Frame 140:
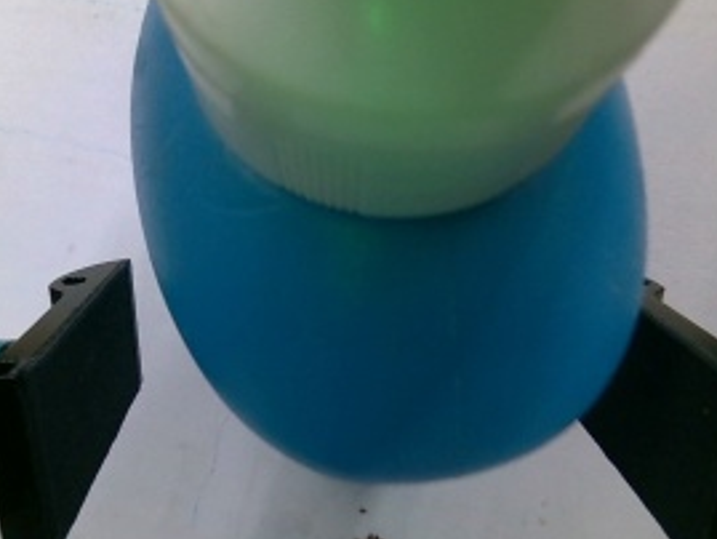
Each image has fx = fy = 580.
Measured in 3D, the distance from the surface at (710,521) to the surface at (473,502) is 0.13 metres.
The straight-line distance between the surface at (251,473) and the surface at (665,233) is 0.18 metres.
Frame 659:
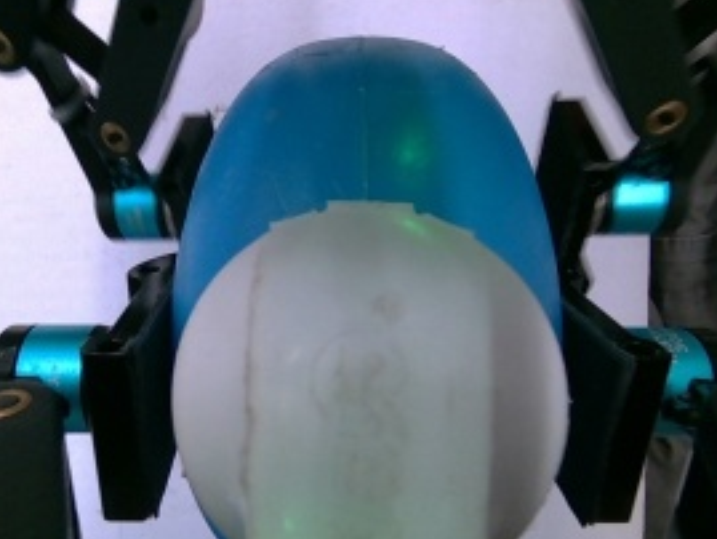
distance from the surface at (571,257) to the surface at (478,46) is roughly 0.23 metres
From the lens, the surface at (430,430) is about 0.05 metres away.
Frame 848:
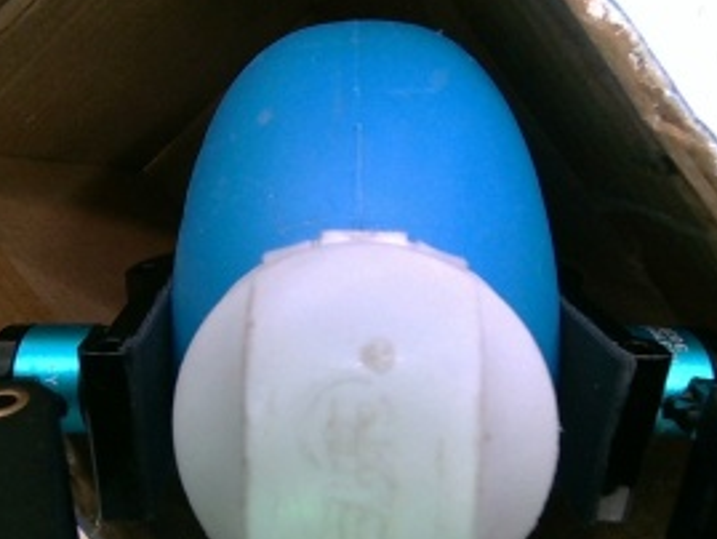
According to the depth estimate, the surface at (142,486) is 0.08 metres from the camera.
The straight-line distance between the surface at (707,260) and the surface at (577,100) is 0.03 metres.
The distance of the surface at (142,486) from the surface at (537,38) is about 0.09 metres.
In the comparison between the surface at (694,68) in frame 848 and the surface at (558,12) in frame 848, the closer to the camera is the surface at (558,12) in frame 848.
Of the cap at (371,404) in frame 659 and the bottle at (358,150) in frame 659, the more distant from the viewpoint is the bottle.
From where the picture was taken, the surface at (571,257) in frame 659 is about 0.14 metres away.
